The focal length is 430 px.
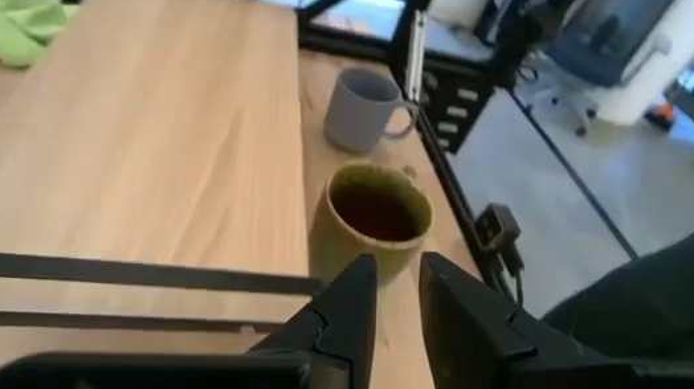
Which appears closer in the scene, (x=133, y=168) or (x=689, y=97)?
(x=133, y=168)

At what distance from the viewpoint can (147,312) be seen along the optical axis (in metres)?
0.21

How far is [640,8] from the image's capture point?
2516mm

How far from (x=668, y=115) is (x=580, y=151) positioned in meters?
1.14

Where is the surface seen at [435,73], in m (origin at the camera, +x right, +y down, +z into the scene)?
(0.174, -0.239, 0.841)

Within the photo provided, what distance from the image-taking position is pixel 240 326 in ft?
0.73

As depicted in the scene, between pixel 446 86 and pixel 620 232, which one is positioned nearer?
pixel 446 86

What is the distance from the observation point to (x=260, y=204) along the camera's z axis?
28.2 cm

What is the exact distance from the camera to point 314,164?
54.9 cm

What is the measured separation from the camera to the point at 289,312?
0.767 feet

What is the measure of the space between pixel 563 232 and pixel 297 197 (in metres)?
1.91

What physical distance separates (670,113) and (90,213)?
384.8cm

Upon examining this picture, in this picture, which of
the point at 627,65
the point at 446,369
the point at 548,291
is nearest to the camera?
the point at 446,369

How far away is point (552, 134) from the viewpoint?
258.3cm

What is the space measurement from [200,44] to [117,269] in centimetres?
24.7

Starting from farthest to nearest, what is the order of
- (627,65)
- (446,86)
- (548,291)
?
(627,65) → (548,291) → (446,86)

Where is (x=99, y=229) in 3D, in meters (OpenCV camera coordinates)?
(-0.134, 0.019, 0.235)

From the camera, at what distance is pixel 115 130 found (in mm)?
290

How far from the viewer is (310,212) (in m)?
0.49

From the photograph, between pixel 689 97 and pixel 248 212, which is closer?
pixel 248 212

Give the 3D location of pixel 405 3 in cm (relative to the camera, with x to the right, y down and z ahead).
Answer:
(10.5, -33.8, 75.4)

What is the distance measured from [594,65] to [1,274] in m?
3.03

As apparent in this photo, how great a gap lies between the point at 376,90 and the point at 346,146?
8.6cm
